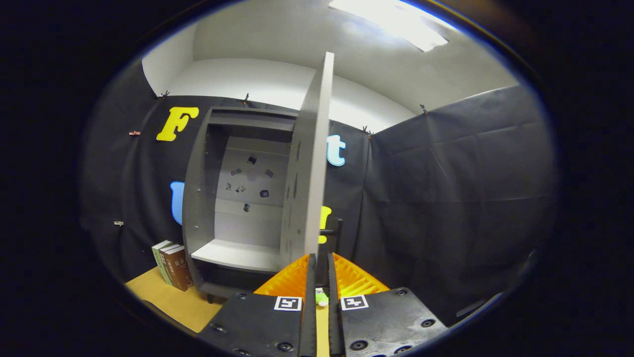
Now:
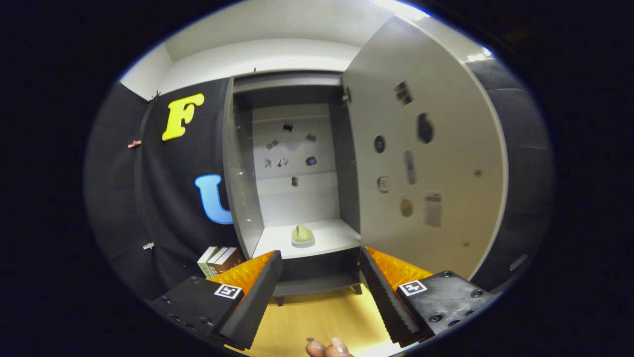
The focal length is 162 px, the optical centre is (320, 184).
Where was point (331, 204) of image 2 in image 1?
[273, 234]
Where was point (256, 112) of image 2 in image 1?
[231, 139]
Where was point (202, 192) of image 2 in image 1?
[173, 195]
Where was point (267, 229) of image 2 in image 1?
[215, 240]
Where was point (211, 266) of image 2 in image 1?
[161, 253]
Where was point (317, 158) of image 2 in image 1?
[270, 192]
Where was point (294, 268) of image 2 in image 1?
[228, 281]
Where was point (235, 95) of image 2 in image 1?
[209, 125]
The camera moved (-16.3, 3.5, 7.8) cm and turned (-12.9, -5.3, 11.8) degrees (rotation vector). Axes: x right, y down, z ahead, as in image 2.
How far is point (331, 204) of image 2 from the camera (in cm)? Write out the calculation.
Same point in image 1: (273, 234)
Lens distortion: too large to triangulate
Estimated depth ≈ 72.4 cm
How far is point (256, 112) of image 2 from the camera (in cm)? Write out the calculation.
Same point in image 1: (231, 139)
Lens distortion: too large to triangulate
Estimated depth ≈ 61.9 cm
